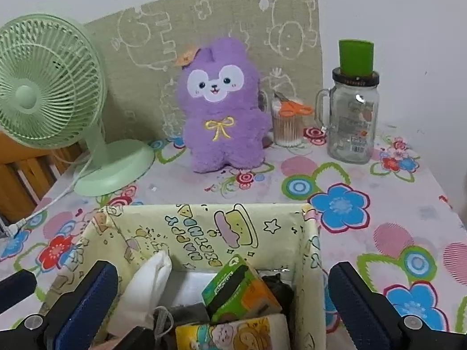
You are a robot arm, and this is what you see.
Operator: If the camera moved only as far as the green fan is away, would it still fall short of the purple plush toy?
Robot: yes
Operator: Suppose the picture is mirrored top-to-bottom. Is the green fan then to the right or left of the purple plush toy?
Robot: left
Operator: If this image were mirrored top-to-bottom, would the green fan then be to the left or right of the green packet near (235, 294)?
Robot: left
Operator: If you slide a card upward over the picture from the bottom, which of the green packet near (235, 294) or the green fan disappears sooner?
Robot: the green packet
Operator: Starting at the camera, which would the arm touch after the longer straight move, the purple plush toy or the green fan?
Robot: the purple plush toy
